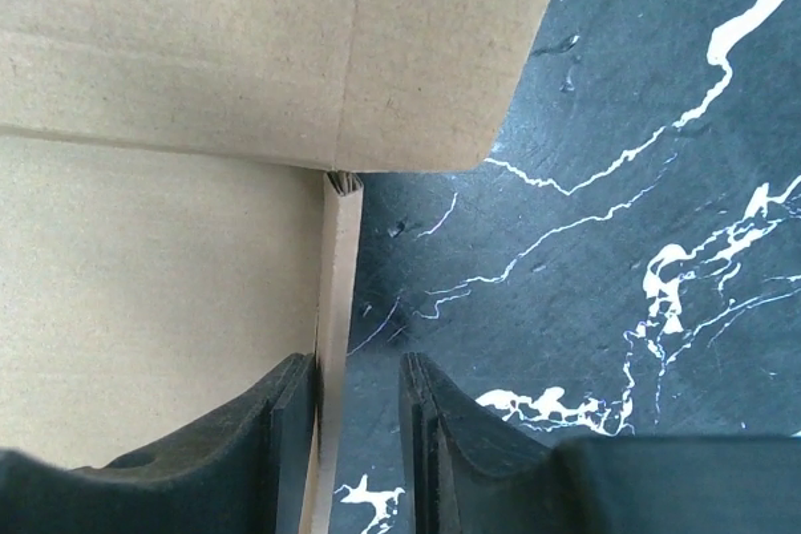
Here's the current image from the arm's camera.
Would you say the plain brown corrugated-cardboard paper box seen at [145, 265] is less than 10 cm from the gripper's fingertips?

Yes

